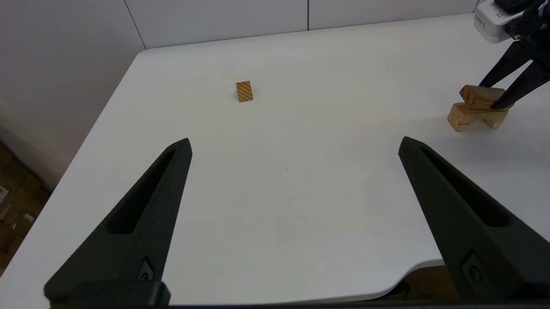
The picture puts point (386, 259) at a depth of 278 millimetres.
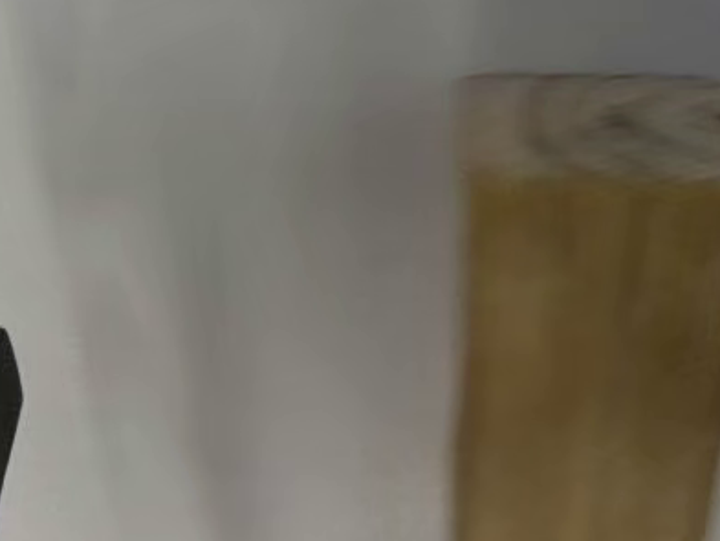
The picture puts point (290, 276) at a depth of 151 millimetres.
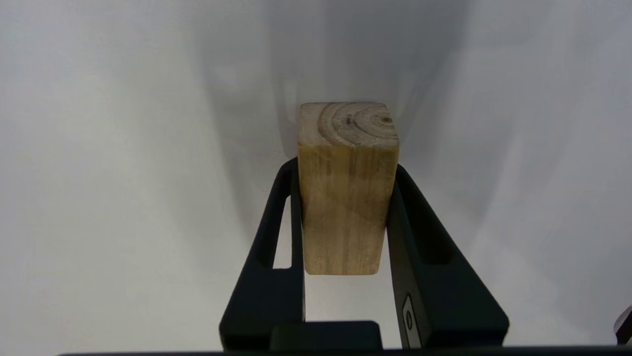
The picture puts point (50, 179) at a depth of 130 millimetres.
